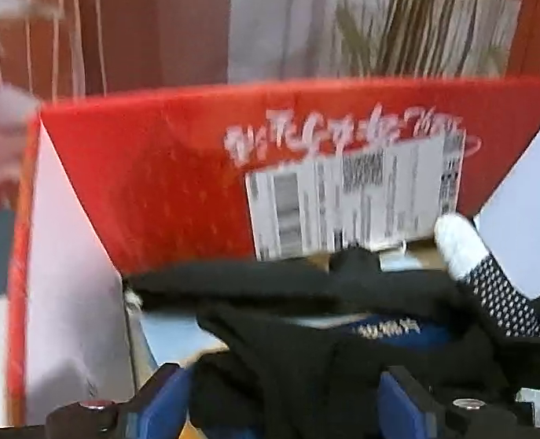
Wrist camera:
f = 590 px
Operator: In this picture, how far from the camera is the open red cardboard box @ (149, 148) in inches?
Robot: 10.6
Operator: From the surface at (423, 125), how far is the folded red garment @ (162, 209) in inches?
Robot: not in this picture
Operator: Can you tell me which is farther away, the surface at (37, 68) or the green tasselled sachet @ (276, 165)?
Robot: not in frame
